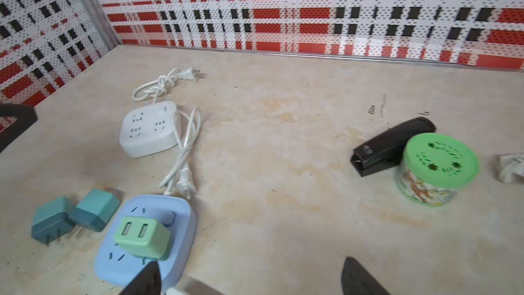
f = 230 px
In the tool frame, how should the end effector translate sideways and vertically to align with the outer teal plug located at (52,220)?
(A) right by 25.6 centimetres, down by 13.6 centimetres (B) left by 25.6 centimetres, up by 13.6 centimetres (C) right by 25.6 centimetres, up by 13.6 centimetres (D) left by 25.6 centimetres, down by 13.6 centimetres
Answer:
D
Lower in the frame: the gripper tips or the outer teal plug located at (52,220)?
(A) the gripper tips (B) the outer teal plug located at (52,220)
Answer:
A
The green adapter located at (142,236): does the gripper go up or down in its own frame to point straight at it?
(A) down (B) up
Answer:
A
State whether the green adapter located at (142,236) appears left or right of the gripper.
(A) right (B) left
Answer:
B
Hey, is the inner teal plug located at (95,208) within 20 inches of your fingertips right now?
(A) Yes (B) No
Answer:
A
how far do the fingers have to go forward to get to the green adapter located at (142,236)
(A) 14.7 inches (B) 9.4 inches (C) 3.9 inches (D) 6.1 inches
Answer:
C
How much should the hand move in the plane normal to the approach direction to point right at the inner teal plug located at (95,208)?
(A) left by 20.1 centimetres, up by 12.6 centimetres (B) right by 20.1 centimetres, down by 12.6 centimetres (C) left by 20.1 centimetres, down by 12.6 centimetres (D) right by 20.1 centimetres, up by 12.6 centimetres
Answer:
C
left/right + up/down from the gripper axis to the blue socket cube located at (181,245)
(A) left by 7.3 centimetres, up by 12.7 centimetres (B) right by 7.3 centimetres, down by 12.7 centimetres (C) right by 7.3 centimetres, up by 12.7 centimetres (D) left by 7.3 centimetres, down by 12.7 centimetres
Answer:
D
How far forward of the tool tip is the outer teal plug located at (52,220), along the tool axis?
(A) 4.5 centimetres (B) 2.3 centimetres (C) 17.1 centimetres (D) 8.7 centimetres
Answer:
C
